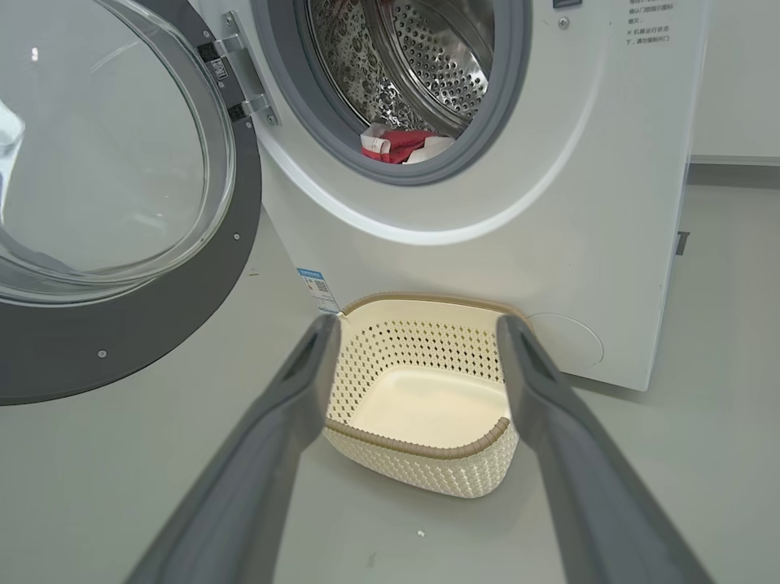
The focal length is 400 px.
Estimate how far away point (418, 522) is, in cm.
40.9
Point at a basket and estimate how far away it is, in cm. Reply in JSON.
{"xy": [419, 416], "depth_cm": 51.8}
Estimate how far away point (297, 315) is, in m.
0.769
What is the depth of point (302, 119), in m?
0.464
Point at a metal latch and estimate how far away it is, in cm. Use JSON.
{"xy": [230, 48], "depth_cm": 41.6}
